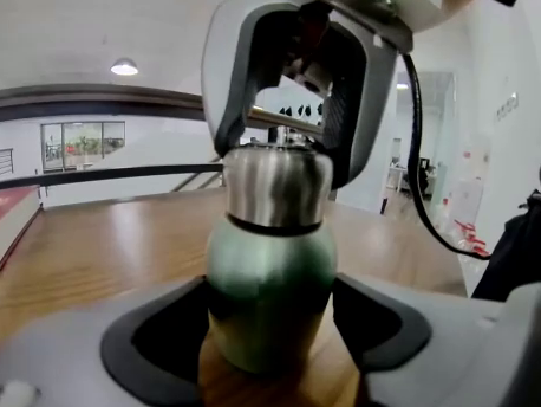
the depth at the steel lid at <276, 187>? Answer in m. 0.065 m
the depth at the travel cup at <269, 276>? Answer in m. 0.065 m
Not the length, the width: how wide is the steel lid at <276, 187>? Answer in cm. 4.3 cm
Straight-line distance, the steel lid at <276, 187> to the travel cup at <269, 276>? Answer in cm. 3.5 cm
